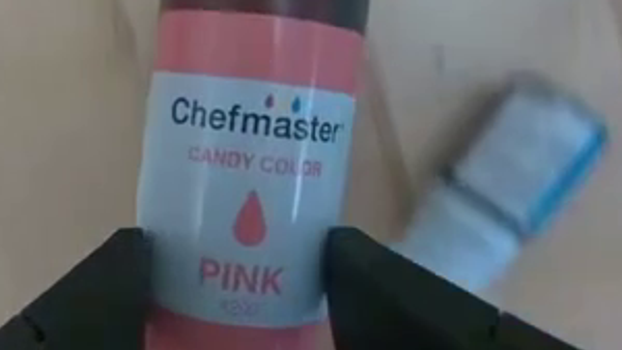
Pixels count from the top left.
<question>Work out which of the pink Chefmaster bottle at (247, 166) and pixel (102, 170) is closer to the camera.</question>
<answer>The pink Chefmaster bottle at (247, 166).</answer>
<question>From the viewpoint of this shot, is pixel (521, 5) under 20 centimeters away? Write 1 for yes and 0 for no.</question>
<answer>1</answer>
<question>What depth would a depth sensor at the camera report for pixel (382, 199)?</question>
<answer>12.4 centimeters.</answer>
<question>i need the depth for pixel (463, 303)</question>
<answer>8.3 centimeters.</answer>
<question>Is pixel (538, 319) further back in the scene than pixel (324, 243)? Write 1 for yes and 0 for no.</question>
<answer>1</answer>
